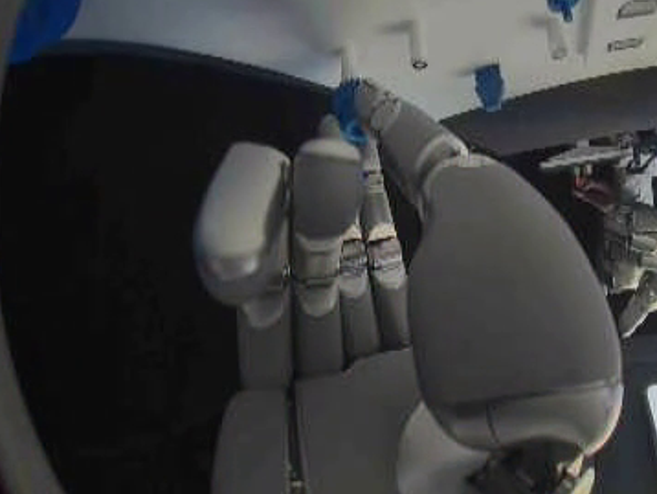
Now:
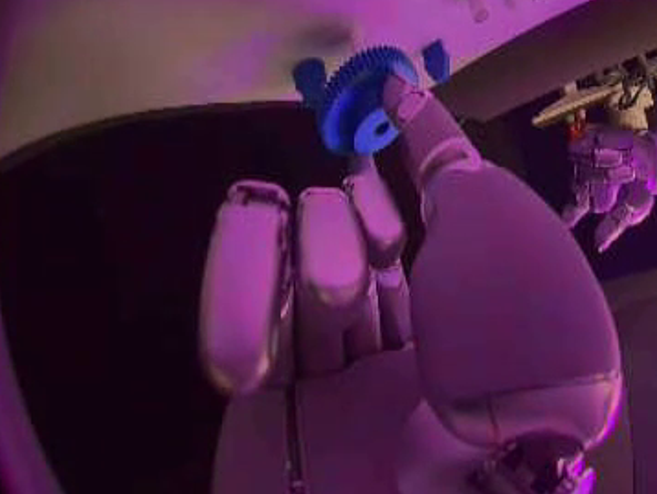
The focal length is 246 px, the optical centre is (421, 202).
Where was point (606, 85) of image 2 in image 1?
[618, 146]
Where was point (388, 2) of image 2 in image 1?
[466, 3]
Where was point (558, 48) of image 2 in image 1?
[599, 104]
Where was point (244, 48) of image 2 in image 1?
[280, 0]
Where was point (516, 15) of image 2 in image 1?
[585, 62]
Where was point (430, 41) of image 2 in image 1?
[487, 62]
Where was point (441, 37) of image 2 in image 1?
[500, 61]
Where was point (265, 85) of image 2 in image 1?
[293, 56]
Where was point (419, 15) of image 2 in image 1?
[490, 30]
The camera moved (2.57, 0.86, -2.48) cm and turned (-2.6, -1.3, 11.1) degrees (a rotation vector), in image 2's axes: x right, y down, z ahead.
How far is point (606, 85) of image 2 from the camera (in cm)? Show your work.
Same point in image 1: (618, 146)
Lens distortion: too large to triangulate
Depth by eye ≈ 106.4 cm
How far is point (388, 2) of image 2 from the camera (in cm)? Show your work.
Same point in image 1: (466, 3)
Lens distortion: too large to triangulate
Depth by eye ≈ 11.7 cm
